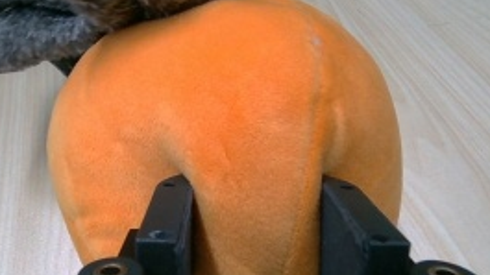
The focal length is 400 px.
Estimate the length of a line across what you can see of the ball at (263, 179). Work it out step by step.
True span ≈ 9.9 cm
Opposite edges: (73, 238), (398, 138)
Span in pixels = √((398 − 73)² + (238 − 138)²) = 340 px
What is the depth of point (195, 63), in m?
0.098
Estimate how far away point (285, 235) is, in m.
0.085
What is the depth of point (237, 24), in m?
0.098
